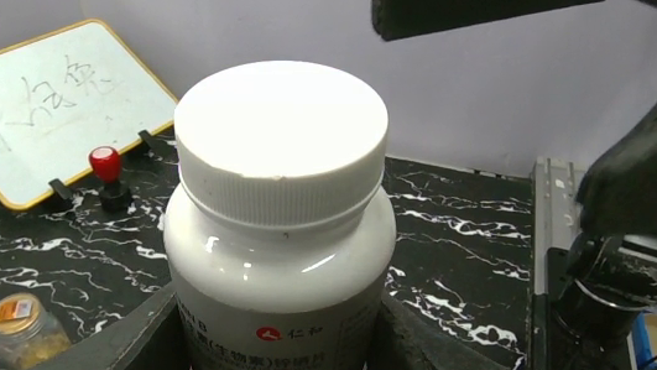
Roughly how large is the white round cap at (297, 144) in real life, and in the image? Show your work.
Physical span ≈ 3.5 cm
Edges: (177, 144), (385, 144)
Apparent span = 385 - 177 = 208 px
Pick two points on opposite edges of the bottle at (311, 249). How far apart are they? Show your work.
Physical span ≈ 4.5 cm
Edges: (166, 249), (392, 249)
Apparent span = 392 - 166 = 226 px
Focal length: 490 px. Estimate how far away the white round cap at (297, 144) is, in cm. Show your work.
Distance from the camera = focal length × physical span / apparent span = 490 × 3.5 / 208 = 8.2 cm
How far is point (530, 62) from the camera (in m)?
0.60
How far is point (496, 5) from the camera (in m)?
0.14
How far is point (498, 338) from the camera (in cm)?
46.3
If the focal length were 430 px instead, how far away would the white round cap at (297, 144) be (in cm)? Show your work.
Distance from the camera = focal length × physical span / apparent span = 430 × 3.5 / 208 = 7.2 cm
